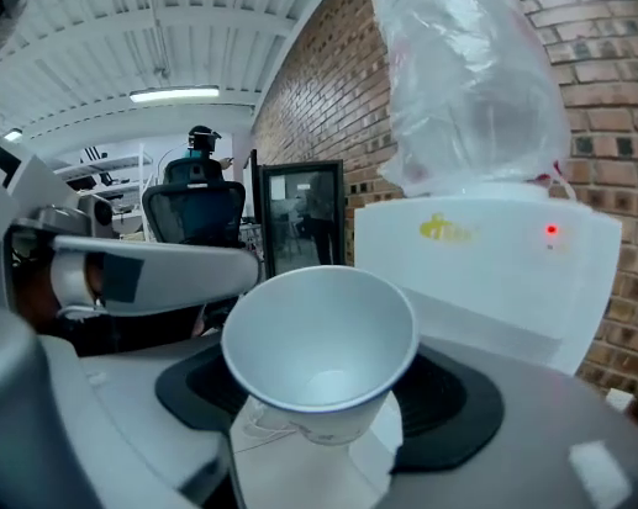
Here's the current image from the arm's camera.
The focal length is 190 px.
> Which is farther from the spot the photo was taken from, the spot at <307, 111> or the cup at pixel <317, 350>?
The spot at <307, 111>.
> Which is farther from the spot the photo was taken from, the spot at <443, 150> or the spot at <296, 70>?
The spot at <296, 70>.
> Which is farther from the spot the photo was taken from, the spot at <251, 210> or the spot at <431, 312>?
The spot at <251, 210>.
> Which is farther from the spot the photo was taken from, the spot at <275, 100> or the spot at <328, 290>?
The spot at <275, 100>.
